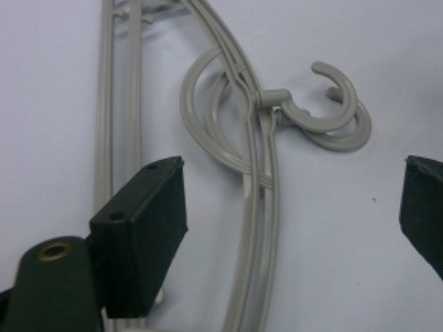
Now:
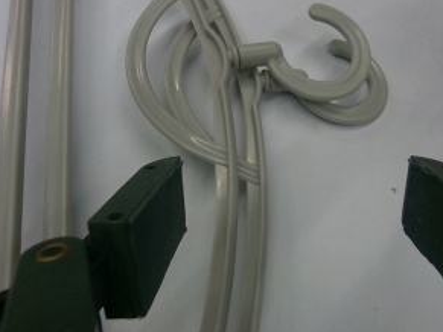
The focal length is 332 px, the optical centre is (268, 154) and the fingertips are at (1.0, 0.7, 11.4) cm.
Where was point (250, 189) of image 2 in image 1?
[267, 194]
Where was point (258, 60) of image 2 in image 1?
[273, 101]
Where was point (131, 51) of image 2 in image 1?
[184, 91]
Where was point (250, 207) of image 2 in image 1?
[267, 206]
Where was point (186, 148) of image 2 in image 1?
[221, 161]
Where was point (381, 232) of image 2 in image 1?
[373, 235]
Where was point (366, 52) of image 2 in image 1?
[353, 95]
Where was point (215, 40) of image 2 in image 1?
[242, 86]
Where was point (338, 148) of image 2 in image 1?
[333, 168]
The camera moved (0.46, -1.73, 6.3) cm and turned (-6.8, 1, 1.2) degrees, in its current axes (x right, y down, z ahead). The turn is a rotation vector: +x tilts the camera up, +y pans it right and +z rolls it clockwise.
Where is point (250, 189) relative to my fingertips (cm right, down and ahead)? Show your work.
Match in image 1: (267, 194)
Lens distortion: small
Corrected for the turn = (267, 194) rotated by (6.8, -1, -1.2) degrees = (262, 154)
Shift in y = 154 - 189 = -35 px
Pixels from centre = 154 - 154 = 0 px
Depth = (focal length * move down - pixels from centre * move ahead) / shift = (332 * (-1.73) - 0 * 6.3) / (-35) = (-574.36 - 0) / (-35) = -574.36 / (-35) = 16.4 cm
Right of the camera = (x - centre x) * depth / focal length = (250 - 268) * 16.4 / 332 = -0.9 cm
Down from the camera = (y - centre y) * depth / focal length = (189 - 154) * 16.4 / 332 = 1.7 cm
Offset = (right, down, depth) - fingertips = (-0.9, 1.7, 16.4) - (1.0, 0.7, 11.4) = (-1.9, 1.0, 5.0) cm
If I closed now, would that point be between the fingertips? no
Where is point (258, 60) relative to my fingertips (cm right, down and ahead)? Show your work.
Match in image 1: (273, 101)
Lens distortion: small
Corrected for the turn = (273, 101) rotated by (6.8, -1, -1.2) degrees = (266, 60)
Shift in x = 266 - 258 = 8 px, too small to triangulate
Depth ~ 17.7 cm
Right of the camera = (x - centre x) * depth / focal length = (258 - 268) * 17.7 / 332 = -0.5 cm
Down from the camera = (y - centre y) * depth / focal length = (60 - 154) * 17.7 / 332 = -5.0 cm
Offset = (right, down, depth) - fingertips = (-0.5, -5.0, 17.7) - (1.0, 0.7, 11.4) = (-1.5, -5.7, 6.3) cm
If I closed now, would that point be between the fingertips? no
